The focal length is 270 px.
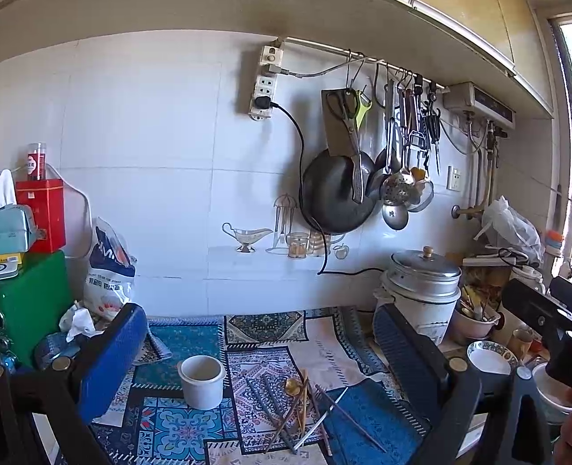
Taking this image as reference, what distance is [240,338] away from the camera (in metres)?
0.74

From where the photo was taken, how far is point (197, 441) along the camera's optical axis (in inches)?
14.79

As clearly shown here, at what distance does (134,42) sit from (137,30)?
0.04m

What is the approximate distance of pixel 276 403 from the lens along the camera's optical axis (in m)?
0.51

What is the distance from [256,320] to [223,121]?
56.2 cm

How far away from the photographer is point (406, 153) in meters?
0.68

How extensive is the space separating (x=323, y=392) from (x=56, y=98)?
102.6cm

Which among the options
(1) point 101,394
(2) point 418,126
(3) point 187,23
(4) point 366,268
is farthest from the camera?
(4) point 366,268

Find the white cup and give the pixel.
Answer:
[202,381]

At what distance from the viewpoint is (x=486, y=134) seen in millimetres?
775

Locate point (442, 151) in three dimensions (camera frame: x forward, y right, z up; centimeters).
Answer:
(82.7, 56.1, 28.2)

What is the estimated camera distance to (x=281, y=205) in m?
0.73

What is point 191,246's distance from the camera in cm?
68.9

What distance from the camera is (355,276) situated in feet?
2.76

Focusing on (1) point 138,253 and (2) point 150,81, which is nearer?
(2) point 150,81

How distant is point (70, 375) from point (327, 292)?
2.652 feet

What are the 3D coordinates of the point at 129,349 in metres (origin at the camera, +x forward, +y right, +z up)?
(0.089, -0.062, -0.048)

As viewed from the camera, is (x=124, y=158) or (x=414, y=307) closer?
(x=124, y=158)
